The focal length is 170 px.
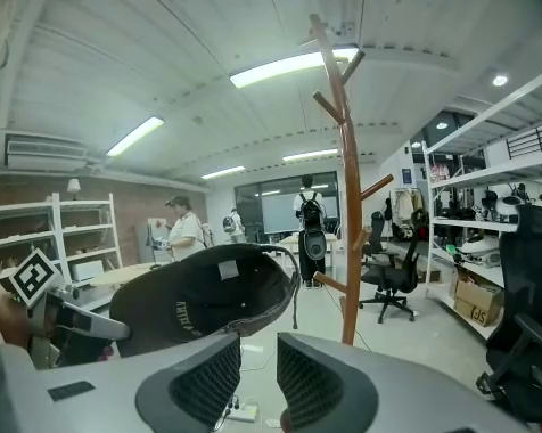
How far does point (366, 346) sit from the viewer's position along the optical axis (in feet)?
3.687

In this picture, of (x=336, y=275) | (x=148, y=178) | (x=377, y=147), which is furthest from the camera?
(x=377, y=147)

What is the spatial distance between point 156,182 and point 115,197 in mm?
1086

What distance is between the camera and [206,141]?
10.856ft

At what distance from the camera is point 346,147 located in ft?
1.194

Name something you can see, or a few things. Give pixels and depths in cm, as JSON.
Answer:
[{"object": "stand", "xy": [350, 218], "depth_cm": 36.7}]

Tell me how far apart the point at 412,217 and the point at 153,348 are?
198.1 centimetres

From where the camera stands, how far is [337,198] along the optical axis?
5266mm

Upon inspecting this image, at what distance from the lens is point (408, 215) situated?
418.3 cm

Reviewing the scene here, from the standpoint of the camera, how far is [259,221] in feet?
17.920

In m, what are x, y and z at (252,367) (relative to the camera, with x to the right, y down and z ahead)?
(-0.134, 1.173, 1.019)

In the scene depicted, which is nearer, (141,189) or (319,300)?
(319,300)

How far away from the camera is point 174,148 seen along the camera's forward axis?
326.1 centimetres

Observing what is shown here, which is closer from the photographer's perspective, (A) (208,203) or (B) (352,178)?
(B) (352,178)

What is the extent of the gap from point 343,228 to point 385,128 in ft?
9.158

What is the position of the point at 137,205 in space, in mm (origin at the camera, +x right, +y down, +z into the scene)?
(-3172, -386, 3487)

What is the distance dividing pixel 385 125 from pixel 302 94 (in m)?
2.020

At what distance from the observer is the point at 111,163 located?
9.148 feet
